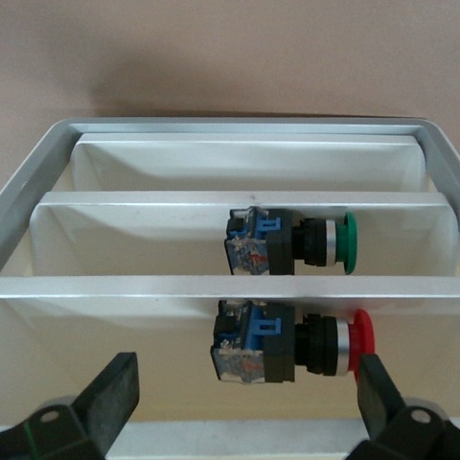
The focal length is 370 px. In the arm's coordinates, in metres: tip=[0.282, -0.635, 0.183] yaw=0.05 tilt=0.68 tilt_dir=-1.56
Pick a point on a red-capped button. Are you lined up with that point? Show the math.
Red-capped button: at (293, 340)
Where the gripper would land, going straight down: (251, 334)
Offset right in the picture ≈ 0.020 m
Offset up in the picture ≈ -0.003 m
Picture right, in the arm's axes = (cos(yaw), sin(yaw)) = (cos(0.05), sin(0.05)) = (0.999, 0.050)
Picture up, in the arm's axes = (-sin(yaw), cos(yaw)) = (-0.050, 0.999)
Move = offset right · picture right + offset up · picture up = 0.020 · (0.999, 0.050) + (-0.003) · (-0.050, 0.999) = (0.020, -0.002) m
New position = tip + move = (0.282, -0.635) + (0.020, -0.002) = (0.302, -0.637) m
Distance to move = √(0.020² + (-0.002)²) = 0.02010 m
Lined up (within 0.02 m)? 0.02010 ≥ 0.02, so no
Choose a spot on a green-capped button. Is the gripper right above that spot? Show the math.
Green-capped button: at (293, 241)
Where the gripper would land, going straight down: (251, 334)
Offset right in the picture ≈ 0.021 m
Offset up in the picture ≈ 0.001 m
Picture right, in the arm's axes = (cos(yaw), sin(yaw)) = (cos(0.05), sin(0.05)) = (0.999, 0.050)
Picture up, in the arm's axes = (-sin(yaw), cos(yaw)) = (-0.050, 0.999)
Move = offset right · picture right + offset up · picture up = 0.021 · (0.999, 0.050) + 0.001 · (-0.050, 0.999) = (0.021, 0.002) m
New position = tip + move = (0.282, -0.635) + (0.021, 0.002) = (0.303, -0.633) m
Distance to move = √(0.021² + 0.002²) = 0.021 m
Lined up (within 0.02 m)? 0.021 ≥ 0.02, so no
